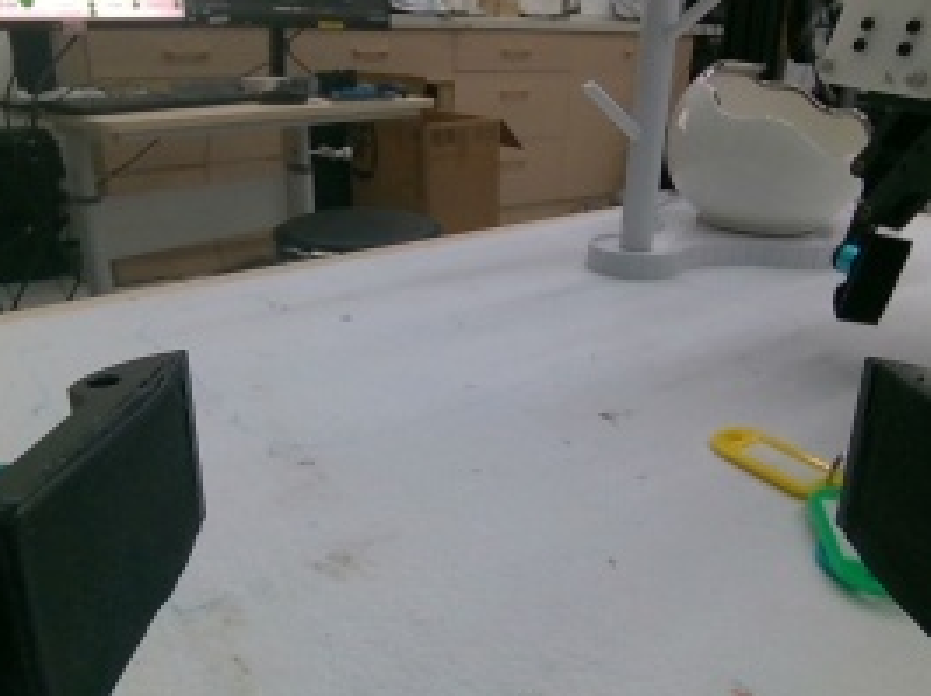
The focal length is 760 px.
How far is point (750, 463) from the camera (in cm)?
26.5
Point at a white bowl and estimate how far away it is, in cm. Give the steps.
Location: (761, 148)
Edges: (732, 230), (795, 89)
Apparent size = √((795 - 732)² + (230 - 89)²) = 154 px
Actual size ≈ 10.3 cm
Depth = focal length × actual size / apparent size = 760 × 10.3 / 154 = 50.8 cm
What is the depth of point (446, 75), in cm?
237.3
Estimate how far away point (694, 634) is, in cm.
18.9
